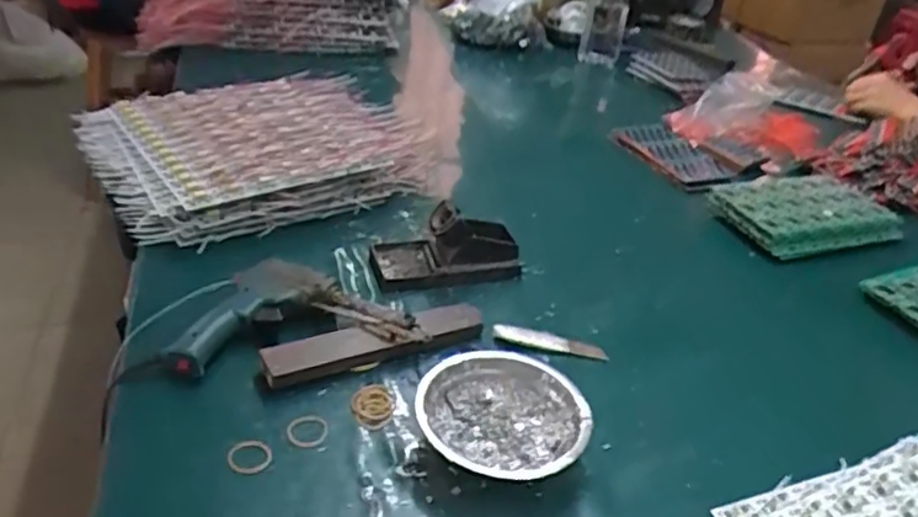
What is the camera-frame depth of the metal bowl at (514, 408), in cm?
55.8
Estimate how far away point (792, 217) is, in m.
0.894
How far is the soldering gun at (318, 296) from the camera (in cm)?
65.1
